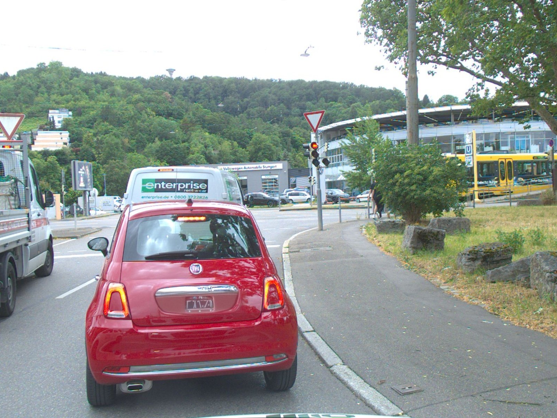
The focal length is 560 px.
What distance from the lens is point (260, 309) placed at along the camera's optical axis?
13.5 feet

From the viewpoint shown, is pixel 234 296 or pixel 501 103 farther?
pixel 501 103

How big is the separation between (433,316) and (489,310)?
0.77m

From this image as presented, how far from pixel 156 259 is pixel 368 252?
858cm

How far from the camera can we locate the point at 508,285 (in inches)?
310

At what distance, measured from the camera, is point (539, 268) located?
7.38 meters

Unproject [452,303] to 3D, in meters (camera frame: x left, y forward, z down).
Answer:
(-2.24, 7.24, 1.16)

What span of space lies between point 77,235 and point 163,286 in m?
17.0

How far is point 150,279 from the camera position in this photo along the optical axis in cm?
407

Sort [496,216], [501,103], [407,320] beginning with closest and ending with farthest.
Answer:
[407,320], [496,216], [501,103]

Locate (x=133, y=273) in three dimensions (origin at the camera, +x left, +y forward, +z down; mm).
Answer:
(1054, 4095, 447)

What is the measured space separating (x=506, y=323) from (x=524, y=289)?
64.9 inches

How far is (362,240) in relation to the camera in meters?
14.8

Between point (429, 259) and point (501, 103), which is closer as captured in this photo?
point (429, 259)

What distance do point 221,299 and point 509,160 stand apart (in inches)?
1713

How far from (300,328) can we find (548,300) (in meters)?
3.86

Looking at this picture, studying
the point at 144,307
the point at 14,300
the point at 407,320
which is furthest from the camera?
the point at 14,300

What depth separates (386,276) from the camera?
935cm

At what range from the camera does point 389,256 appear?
1145cm

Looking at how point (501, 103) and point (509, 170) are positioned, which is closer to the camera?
point (501, 103)

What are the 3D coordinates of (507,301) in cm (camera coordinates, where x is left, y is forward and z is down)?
(-289, 709, 111)

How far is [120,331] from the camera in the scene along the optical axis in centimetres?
387

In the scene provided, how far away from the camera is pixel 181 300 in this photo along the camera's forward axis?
4059mm
